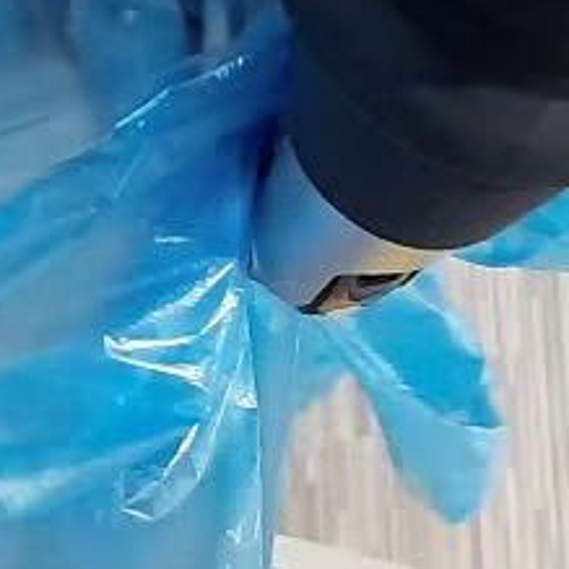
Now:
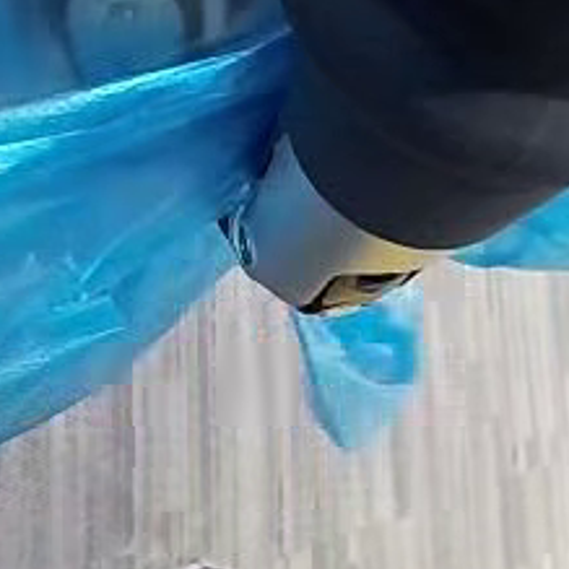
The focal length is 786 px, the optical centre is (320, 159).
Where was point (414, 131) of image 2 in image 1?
on the gripper
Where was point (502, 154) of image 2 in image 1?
on the gripper
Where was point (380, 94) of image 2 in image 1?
on the gripper
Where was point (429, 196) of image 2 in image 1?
on the gripper
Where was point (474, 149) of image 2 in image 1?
on the gripper
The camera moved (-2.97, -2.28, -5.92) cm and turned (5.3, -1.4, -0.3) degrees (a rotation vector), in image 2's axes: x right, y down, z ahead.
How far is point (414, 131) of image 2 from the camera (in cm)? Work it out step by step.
In image 1: it moves with the camera, so can't triangulate
Depth by eye ≈ 7.7 cm
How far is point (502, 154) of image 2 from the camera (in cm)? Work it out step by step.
In image 1: it moves with the camera, so can't triangulate
Depth by eye ≈ 7.9 cm
